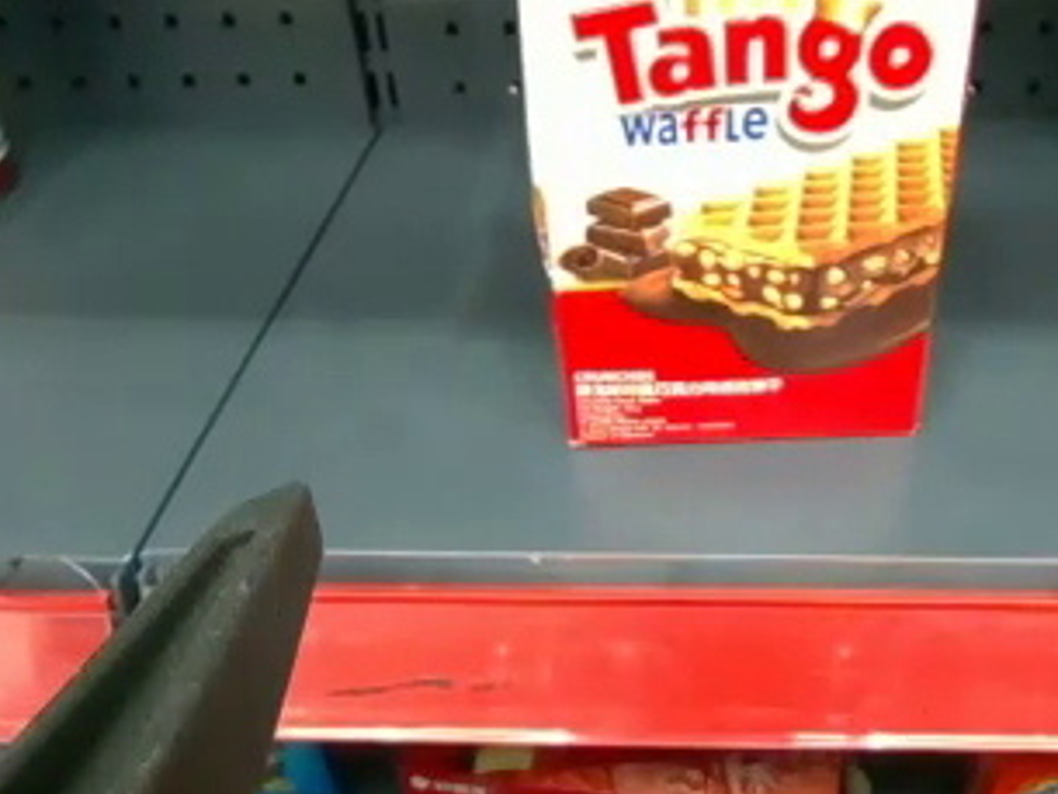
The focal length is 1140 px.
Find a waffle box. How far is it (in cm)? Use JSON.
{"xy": [744, 60], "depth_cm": 27.2}
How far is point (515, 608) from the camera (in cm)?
28.8
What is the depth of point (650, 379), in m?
0.324
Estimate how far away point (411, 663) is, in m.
0.293
